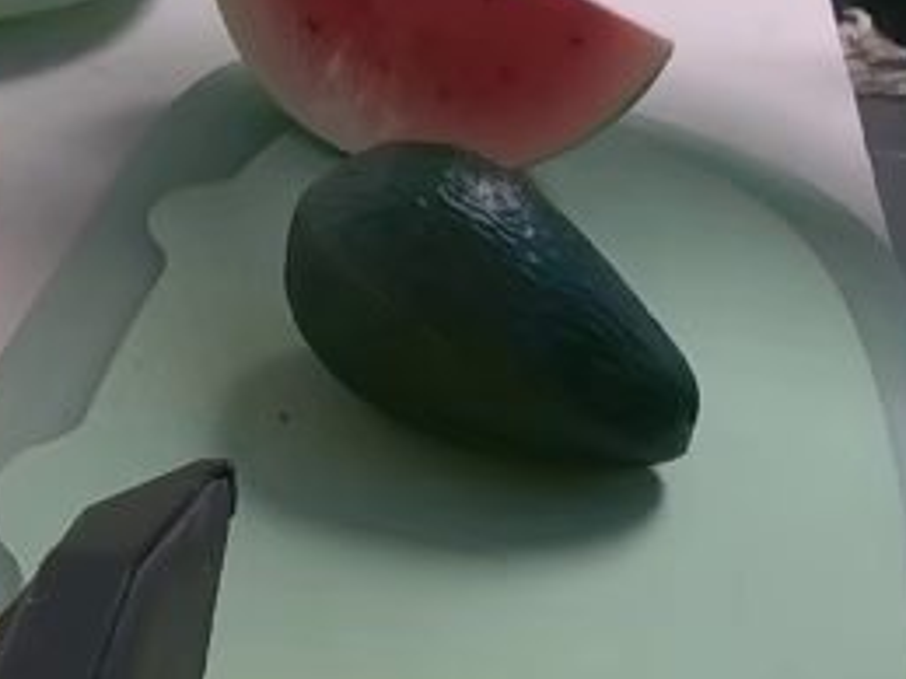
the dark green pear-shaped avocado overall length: 8.2 cm
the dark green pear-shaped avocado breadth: 5.2 cm
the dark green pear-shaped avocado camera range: 26.5 cm
